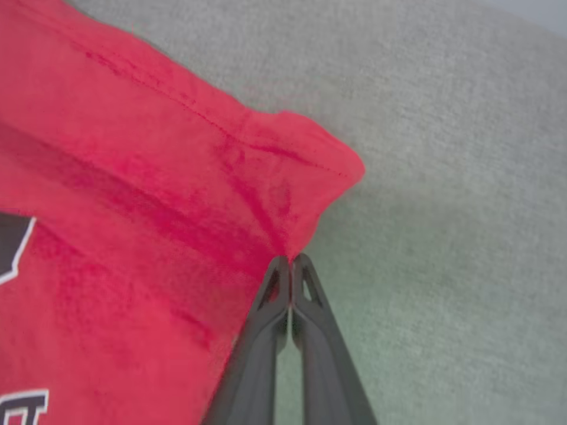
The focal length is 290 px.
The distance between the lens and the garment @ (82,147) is 15cm.
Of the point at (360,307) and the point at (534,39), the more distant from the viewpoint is the point at (534,39).
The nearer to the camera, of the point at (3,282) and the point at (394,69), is the point at (3,282).
